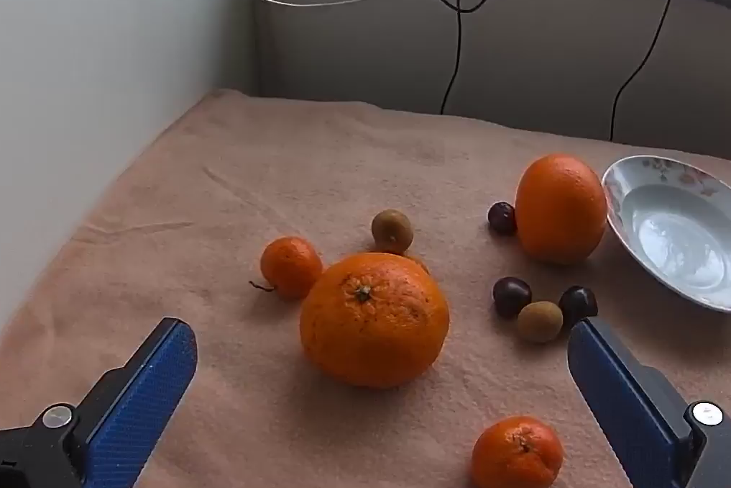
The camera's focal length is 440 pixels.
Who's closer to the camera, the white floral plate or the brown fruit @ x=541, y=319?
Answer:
The brown fruit.
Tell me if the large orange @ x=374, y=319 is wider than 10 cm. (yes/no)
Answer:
No.
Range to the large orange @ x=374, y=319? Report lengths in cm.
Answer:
Approx. 19 cm.
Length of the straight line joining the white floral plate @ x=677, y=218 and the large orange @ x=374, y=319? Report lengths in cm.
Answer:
Approx. 29 cm.
